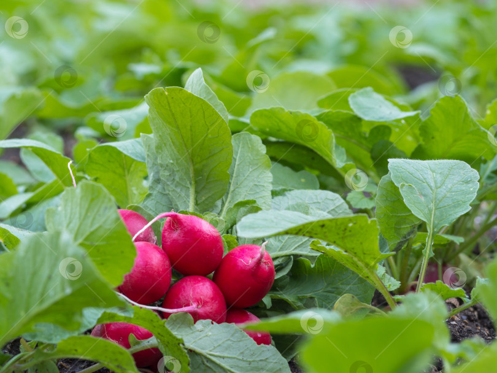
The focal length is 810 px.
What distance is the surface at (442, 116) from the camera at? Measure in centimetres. Somewhere near 52 centimeters.
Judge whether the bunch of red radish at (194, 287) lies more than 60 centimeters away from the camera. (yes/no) no
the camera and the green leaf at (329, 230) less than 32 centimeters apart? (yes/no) no
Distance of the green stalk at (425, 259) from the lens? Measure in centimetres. I'd say 45 centimeters.
